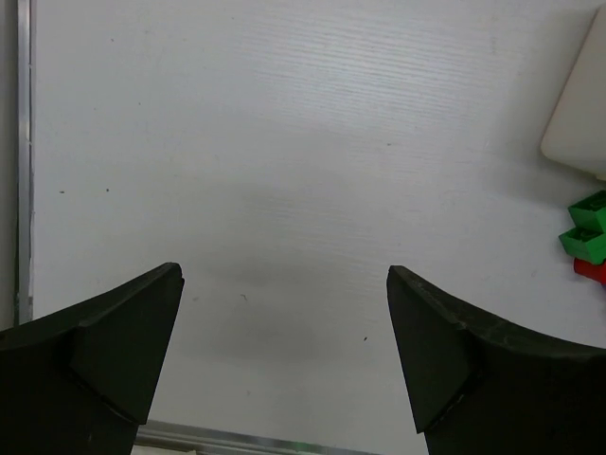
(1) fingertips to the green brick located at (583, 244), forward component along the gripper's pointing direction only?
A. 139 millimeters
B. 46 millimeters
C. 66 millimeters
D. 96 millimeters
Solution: D
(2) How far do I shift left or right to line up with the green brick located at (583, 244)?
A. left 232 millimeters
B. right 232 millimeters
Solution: B
